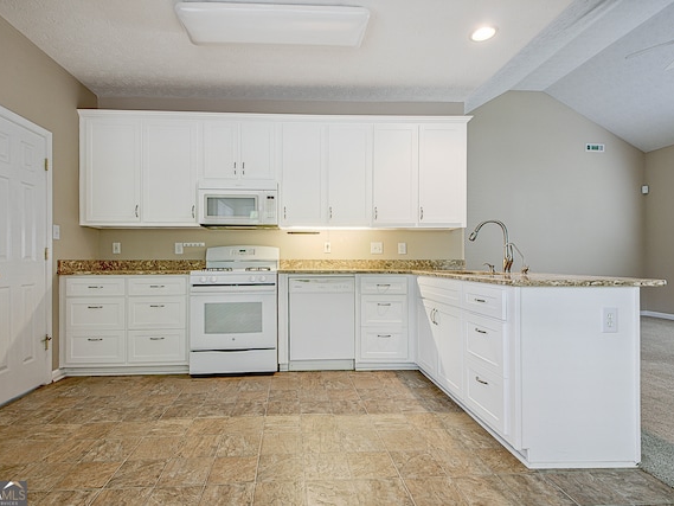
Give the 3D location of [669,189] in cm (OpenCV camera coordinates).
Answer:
(542, -104, 671)

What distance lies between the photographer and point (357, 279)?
3.72 metres

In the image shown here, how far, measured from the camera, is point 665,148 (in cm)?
681

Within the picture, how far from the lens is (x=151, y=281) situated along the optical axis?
3594 millimetres

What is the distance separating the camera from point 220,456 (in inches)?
82.7

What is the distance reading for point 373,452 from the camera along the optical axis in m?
2.16

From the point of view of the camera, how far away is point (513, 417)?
2.04 meters

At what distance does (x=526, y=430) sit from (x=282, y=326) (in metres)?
2.18

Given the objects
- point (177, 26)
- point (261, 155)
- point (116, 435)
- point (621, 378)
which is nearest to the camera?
point (621, 378)

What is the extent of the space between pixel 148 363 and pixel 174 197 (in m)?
1.54

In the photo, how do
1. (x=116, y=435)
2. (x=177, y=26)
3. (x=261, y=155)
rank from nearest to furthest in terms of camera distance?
(x=116, y=435)
(x=177, y=26)
(x=261, y=155)

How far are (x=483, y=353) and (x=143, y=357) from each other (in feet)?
9.41

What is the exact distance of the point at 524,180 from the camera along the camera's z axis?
686cm

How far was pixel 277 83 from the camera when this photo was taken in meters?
3.89

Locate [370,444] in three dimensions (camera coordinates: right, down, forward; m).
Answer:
(0.18, 1.06, 2.24)

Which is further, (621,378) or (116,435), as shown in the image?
(116,435)

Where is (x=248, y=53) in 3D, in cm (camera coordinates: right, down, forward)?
(-72, -162, 329)

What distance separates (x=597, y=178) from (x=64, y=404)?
7.99 metres

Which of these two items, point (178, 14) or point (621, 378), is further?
point (178, 14)

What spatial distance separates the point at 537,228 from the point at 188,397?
241 inches

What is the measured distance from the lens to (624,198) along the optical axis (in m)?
7.10

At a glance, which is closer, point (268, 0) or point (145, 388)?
point (268, 0)

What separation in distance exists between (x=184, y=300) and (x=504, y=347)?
2701 millimetres
